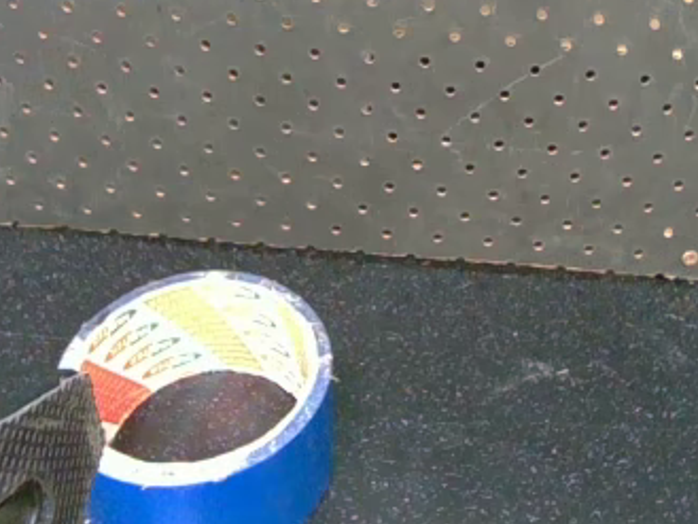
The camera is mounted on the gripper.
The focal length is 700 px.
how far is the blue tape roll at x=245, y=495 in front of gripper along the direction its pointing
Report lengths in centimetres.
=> 6.1 centimetres
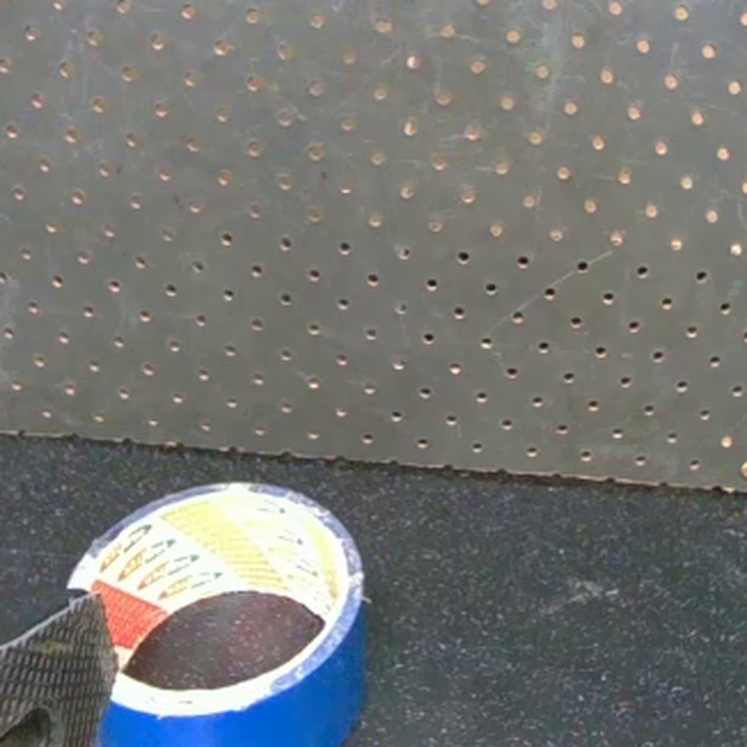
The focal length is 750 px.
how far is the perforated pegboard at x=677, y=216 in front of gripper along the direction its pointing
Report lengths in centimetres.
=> 23.3 centimetres
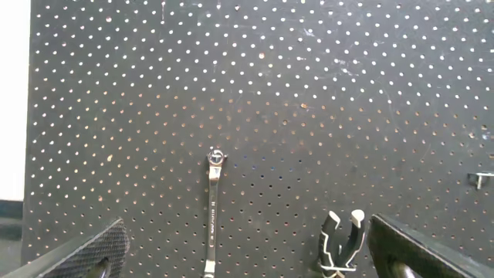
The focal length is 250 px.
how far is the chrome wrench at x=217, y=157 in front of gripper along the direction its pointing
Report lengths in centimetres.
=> 22.8 centimetres
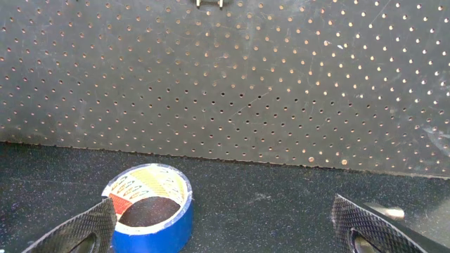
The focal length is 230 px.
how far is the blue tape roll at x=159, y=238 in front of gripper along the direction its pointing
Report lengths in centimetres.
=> 5.9 centimetres
